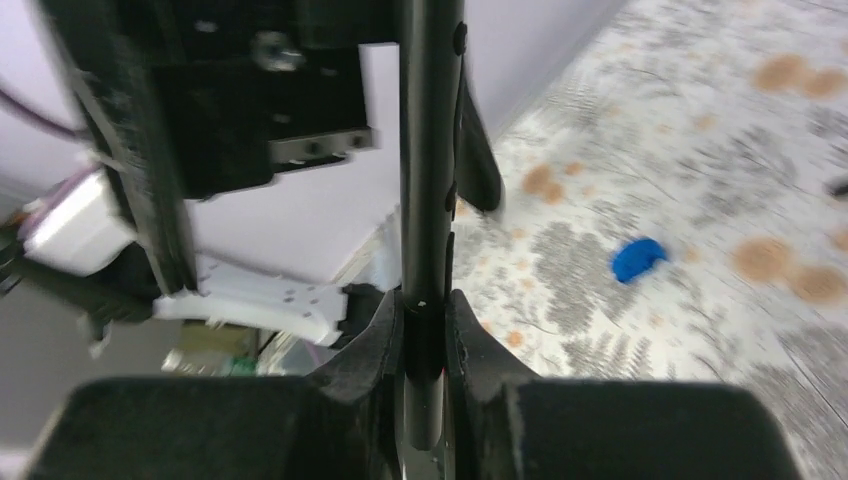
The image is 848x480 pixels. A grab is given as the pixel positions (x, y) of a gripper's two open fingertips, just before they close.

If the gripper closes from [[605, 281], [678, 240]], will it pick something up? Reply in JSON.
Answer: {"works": true}

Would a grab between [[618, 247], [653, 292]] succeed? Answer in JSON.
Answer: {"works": true}

